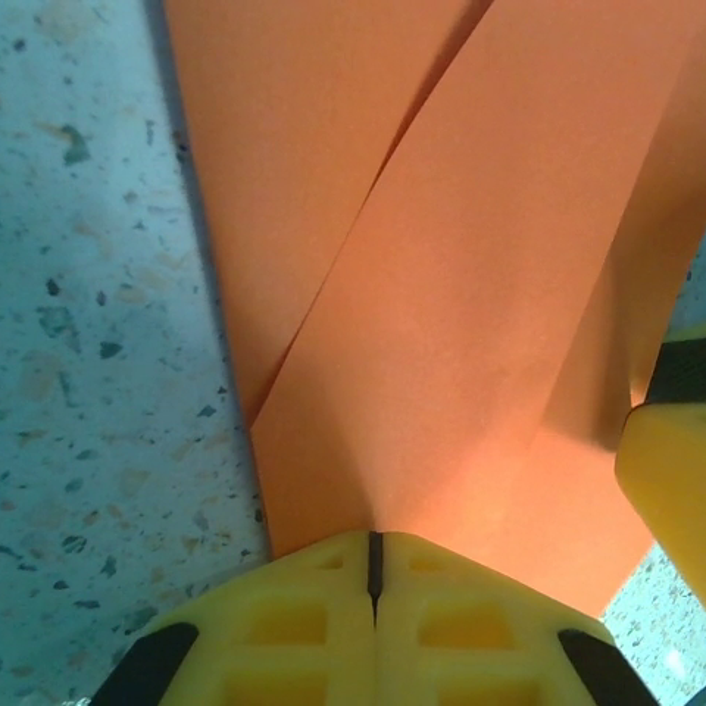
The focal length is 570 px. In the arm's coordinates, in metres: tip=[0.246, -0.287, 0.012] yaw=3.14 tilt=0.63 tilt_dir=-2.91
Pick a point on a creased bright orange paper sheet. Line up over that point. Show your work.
Creased bright orange paper sheet: at (462, 194)
Spot straight below the gripper: (369, 555)
Offset right in the picture ≈ 0.016 m
Offset up in the picture ≈ 0.057 m
Picture right, in the arm's axes = (cos(yaw), sin(yaw)) = (cos(3.14), sin(3.14)) = (-1.000, 0.002)
Picture up, in the arm's axes = (-sin(yaw), cos(yaw)) = (-0.002, -1.000)
Move = offset right × picture right + offset up × picture up = 0.016 × (-1.000, 0.002) + 0.057 × (-0.002, -1.000) = (-0.016, -0.057) m
New position = tip + move = (0.246, -0.287) + (-0.016, -0.057) = (0.230, -0.344) m
Length of the move = √((-0.016)² + (-0.057)²) = 0.059 m
Lined up before the move (within 0.02 m)? 0.059 ≥ 0.02, so no
